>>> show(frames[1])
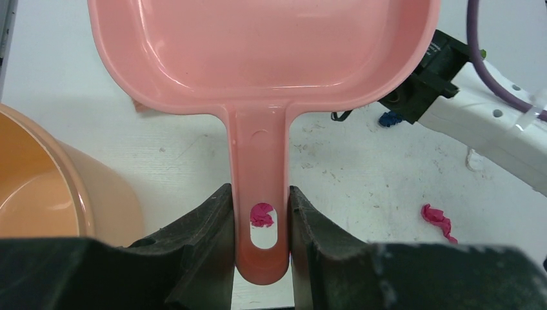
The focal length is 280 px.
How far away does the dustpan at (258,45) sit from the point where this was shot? around 13.7 centimetres
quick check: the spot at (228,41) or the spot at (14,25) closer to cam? the spot at (228,41)
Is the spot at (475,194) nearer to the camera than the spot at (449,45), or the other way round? the spot at (449,45)
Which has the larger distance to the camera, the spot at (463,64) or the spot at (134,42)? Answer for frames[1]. the spot at (463,64)
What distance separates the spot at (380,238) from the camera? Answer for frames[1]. around 49.2 centimetres
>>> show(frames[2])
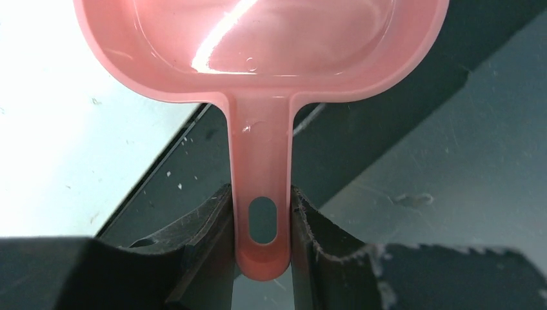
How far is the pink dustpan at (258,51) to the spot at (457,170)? around 21.3 centimetres
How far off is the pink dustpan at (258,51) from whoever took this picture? around 12.7 centimetres
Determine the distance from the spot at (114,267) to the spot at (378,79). around 10.4 centimetres
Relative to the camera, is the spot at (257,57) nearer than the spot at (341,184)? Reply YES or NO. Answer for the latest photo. YES
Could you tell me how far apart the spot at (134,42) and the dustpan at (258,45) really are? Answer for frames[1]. around 5.8 centimetres
